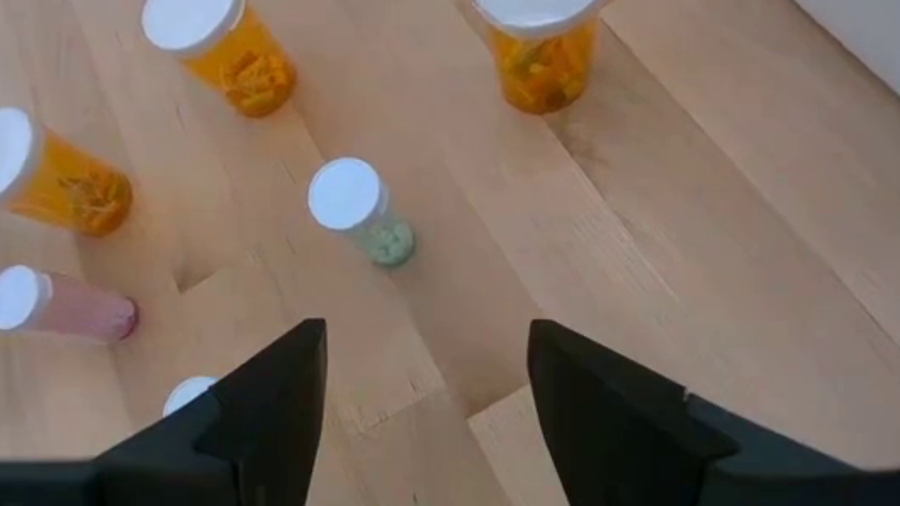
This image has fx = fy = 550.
1. Which way should the round white cap @ x=19, y=292 be pushed to move it toward the middle of the photo, left or right?
right
2. If I nudge the bottle @ x=348, y=191 closer to the round white cap @ x=19, y=292, which way does it travel in the photo, right or left?
left
